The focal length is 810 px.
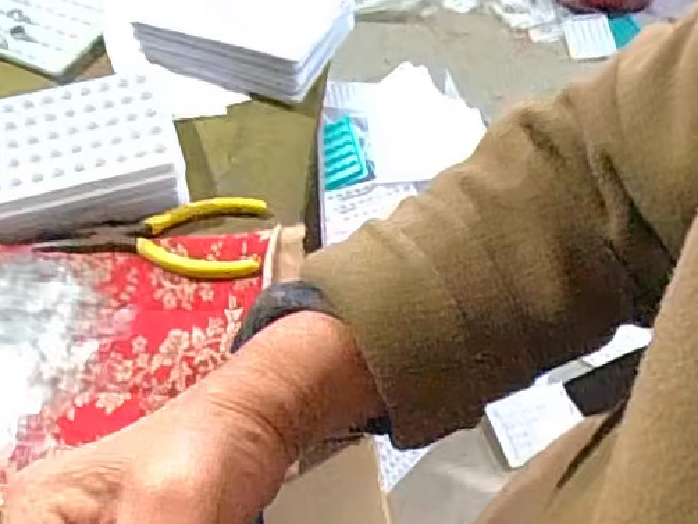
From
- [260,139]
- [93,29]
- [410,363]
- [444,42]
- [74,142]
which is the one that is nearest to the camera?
[410,363]

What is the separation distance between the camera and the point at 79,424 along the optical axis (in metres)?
0.379

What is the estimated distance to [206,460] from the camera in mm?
249

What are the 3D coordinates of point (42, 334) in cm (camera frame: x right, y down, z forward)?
(-15.4, 3.6, 40.8)

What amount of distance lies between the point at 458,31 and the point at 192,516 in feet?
5.380

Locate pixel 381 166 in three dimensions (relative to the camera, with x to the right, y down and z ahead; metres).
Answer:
(0.046, -0.136, 1.140)

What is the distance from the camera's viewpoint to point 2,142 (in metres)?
0.463

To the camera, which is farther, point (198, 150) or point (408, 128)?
point (408, 128)

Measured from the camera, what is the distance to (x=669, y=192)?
11.13 inches

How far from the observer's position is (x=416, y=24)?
172.6cm

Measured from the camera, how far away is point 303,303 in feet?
1.022

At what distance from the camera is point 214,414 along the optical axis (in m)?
0.268

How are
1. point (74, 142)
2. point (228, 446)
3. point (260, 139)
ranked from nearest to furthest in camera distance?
point (228, 446) → point (74, 142) → point (260, 139)

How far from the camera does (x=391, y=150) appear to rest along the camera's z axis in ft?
3.729

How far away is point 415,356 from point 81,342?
0.190 m

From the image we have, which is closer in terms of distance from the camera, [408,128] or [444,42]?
[408,128]

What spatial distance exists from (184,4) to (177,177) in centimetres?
19.8

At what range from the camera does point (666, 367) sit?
0.190 metres

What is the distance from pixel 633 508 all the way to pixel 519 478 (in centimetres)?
29.1

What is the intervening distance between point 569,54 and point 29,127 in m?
1.415

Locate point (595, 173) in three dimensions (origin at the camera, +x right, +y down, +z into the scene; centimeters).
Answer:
(9.8, -3.5, 31.8)

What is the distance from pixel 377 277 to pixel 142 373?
155 mm

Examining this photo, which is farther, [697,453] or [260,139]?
[260,139]
